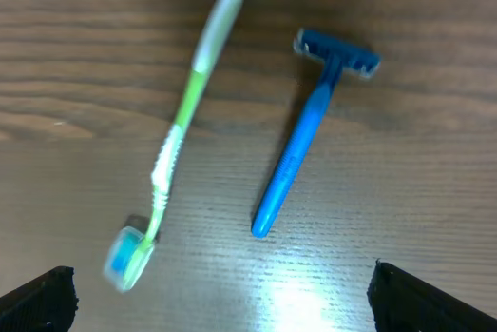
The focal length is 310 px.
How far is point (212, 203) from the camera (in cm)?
18.9
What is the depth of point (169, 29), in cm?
17.3
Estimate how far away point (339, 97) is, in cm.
16.6
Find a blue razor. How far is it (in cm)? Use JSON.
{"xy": [343, 56], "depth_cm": 15.1}
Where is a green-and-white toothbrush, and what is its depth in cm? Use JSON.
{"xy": [132, 247], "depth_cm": 19.2}
